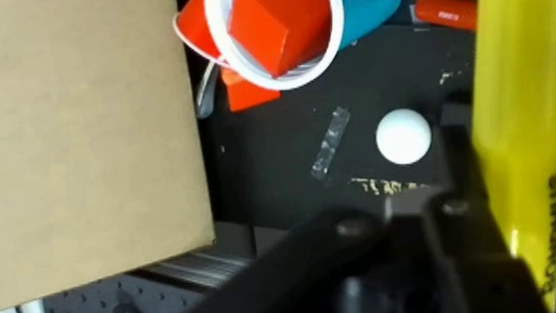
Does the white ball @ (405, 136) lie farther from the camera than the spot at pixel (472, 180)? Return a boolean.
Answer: True
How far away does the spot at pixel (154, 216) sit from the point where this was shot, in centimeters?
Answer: Roughly 63.2cm
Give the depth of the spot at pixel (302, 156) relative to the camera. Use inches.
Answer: Roughly 24.2in
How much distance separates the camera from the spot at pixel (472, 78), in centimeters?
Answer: Roughly 50.1cm
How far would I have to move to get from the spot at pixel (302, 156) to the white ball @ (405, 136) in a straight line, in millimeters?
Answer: Roughly 121mm
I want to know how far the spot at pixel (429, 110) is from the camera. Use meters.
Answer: Roughly 0.529m
